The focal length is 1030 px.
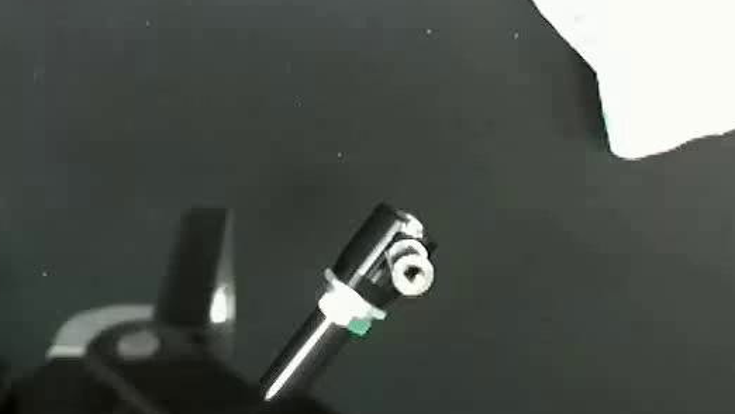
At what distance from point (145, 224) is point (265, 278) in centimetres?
7.9

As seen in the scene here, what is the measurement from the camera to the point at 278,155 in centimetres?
58.6

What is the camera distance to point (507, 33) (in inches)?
21.40

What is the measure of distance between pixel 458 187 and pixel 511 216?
36 mm

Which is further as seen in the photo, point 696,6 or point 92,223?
point 92,223

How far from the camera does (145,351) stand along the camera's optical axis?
0.11m

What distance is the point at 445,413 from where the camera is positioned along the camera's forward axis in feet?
2.20

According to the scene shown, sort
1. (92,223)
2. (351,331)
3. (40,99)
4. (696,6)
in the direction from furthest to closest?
1. (92,223)
2. (40,99)
3. (696,6)
4. (351,331)

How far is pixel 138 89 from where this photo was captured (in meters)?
0.57

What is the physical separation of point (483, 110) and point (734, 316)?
0.20 metres

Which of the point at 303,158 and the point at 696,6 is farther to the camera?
the point at 303,158

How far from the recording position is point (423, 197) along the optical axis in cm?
59.5

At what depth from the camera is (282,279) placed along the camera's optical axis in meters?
0.63

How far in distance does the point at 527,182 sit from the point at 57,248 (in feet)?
0.93

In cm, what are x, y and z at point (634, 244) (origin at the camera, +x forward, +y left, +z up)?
(60.3, -15.2, -2.1)

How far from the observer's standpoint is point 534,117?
56.6 centimetres

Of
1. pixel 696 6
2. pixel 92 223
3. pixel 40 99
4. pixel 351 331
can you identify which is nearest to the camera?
pixel 351 331

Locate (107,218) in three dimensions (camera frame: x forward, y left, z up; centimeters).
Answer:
(61.3, 15.6, -0.7)

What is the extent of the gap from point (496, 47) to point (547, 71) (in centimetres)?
3.1

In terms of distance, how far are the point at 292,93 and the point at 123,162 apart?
11.0 cm

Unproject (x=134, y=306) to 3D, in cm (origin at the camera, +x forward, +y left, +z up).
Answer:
(64.2, 14.5, -6.1)

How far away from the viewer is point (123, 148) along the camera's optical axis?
590 millimetres
